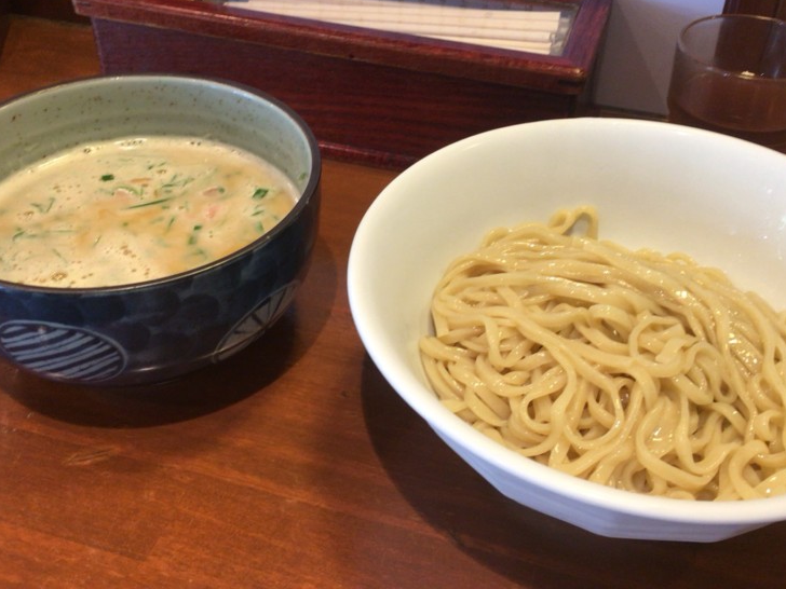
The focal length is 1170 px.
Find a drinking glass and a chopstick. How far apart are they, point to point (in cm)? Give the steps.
Drinking glass: at (747, 77), depth ≈ 52.2 cm
Chopstick: at (415, 18), depth ≈ 56.4 cm
Gap across the image ≈ 15.2 cm
Depth gap = 56.4 - 52.2 = 4.2 cm
Straight-line distance = sqrt(gap across the image^2 + depth gap^2) = sqrt(15.2^2 + 4.2^2) = 15.8 cm
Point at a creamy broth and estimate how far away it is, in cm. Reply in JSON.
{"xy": [122, 214], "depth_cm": 46.8}
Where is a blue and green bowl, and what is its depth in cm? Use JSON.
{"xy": [123, 311], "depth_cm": 38.9}
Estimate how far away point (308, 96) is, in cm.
57.0
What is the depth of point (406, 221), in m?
0.441
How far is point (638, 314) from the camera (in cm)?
45.0
